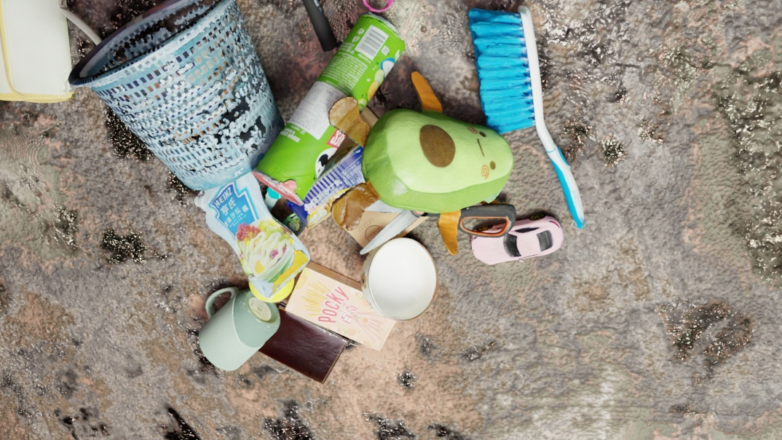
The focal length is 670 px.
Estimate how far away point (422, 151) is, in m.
0.74
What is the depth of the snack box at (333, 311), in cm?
99.2
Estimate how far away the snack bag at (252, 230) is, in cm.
92.7
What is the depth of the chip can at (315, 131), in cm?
79.6
